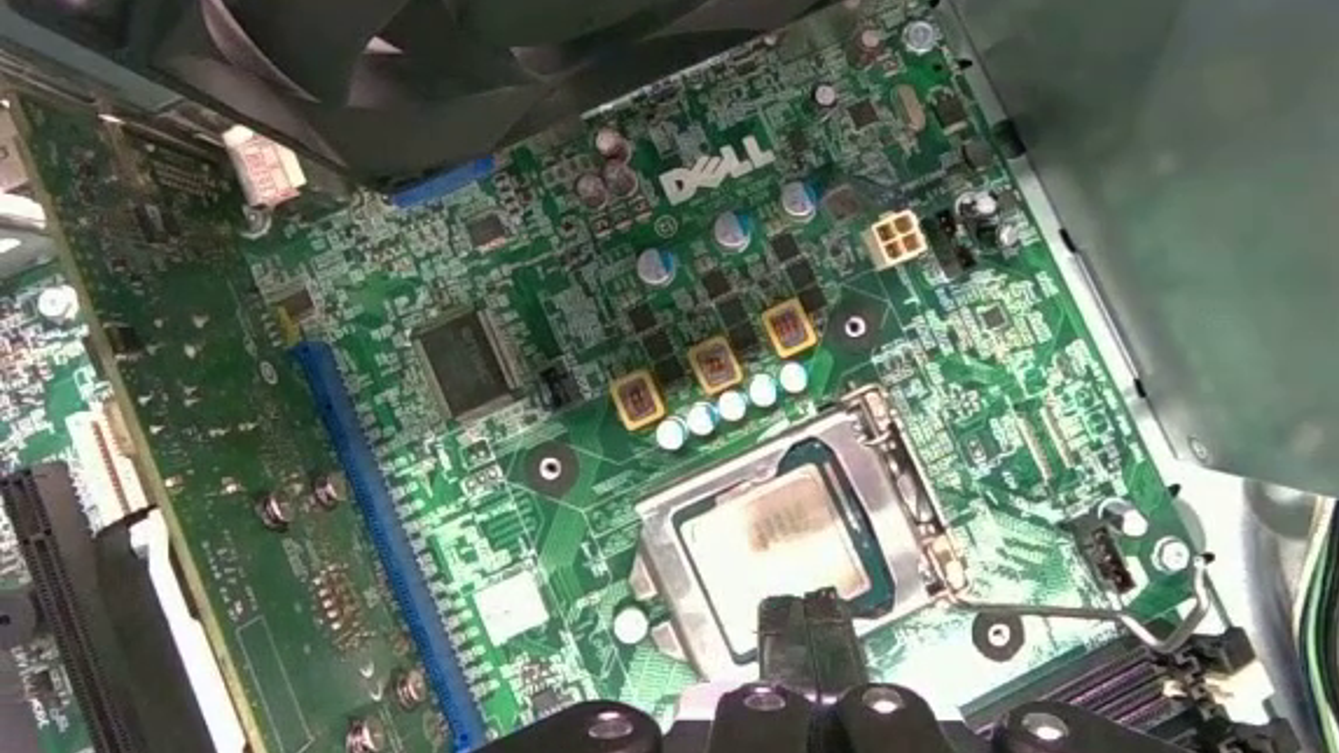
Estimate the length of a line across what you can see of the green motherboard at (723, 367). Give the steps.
Actual size: about 18.4 cm
Edges: (140, 465), (1076, 309)
Size in the image = sqrt((1076 - 140)^2 + (465 - 309)^2) = 949 px
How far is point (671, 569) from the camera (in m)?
0.198
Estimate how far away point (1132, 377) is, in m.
0.219
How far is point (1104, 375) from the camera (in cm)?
21.2
